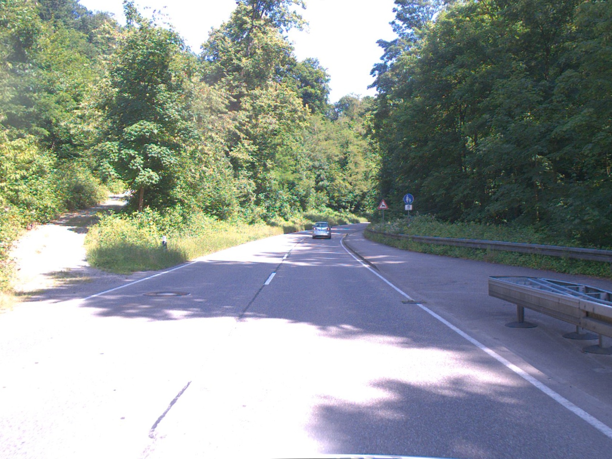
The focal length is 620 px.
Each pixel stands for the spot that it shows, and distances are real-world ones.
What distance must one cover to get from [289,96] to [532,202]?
1584 inches

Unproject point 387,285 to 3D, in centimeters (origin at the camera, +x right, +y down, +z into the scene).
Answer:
(225, 148, 1703)

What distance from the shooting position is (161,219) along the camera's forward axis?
29.5m

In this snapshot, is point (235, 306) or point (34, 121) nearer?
point (235, 306)

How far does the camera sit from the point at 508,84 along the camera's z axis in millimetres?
25097

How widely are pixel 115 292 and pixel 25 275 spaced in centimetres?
489

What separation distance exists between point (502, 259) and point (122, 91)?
19873mm

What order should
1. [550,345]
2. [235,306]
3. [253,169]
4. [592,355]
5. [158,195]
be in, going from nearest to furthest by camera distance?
[592,355] → [550,345] → [235,306] → [158,195] → [253,169]

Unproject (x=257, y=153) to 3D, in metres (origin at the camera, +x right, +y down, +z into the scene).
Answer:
(-5.36, -7.95, 67.74)

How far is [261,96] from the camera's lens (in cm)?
6457

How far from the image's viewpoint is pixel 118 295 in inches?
538

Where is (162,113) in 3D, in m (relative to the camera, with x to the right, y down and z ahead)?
(-6.42, -4.99, 27.82)

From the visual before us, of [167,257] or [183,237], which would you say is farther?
[183,237]

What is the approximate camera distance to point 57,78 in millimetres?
30590

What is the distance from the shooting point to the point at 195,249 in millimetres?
27222

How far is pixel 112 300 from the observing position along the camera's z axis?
12.7 meters

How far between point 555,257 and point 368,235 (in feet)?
108

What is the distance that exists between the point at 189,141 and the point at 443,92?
1715 centimetres

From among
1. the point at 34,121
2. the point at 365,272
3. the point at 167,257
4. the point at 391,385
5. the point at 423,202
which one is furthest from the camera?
the point at 423,202

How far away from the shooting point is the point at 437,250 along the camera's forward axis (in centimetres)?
2812

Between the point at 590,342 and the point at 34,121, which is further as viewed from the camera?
the point at 34,121

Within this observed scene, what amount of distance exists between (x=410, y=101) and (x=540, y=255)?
81.9 feet

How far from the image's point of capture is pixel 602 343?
26.9ft
